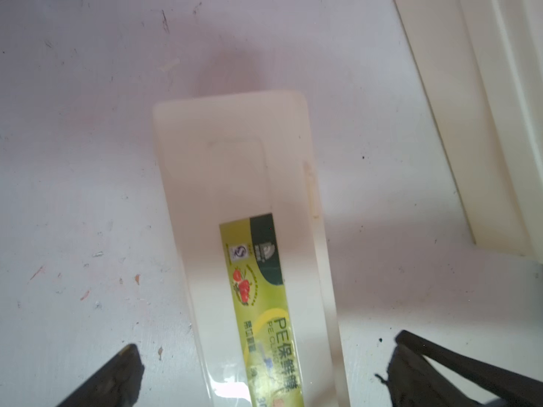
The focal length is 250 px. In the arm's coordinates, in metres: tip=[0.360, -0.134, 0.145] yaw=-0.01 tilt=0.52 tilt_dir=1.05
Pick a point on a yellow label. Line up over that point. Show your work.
Yellow label: pixel (258, 293)
Spot straight below the gripper: (238, 312)
Error right in the image ~ 0.011 m
Error up in the image ~ 0.009 m
Image right, in the arm's axes = (cos(yaw), sin(yaw)) = (cos(-0.01), sin(-0.01)) = (1.000, -0.010)
Image up, in the arm's axes = (-sin(yaw), cos(yaw)) = (0.010, 1.000)
Move = error right * image right + error up * image up = 0.011 * (1.000, -0.010) + 0.009 * (0.010, 1.000) = (0.011, 0.009) m
New position = tip + move = (0.360, -0.134) + (0.011, 0.009) = (0.371, -0.125) m
Length of the move = sqrt(0.011**2 + 0.009**2) = 0.014 m
Lined up already (within 0.02 m)? 0.014 < 0.02, so yes
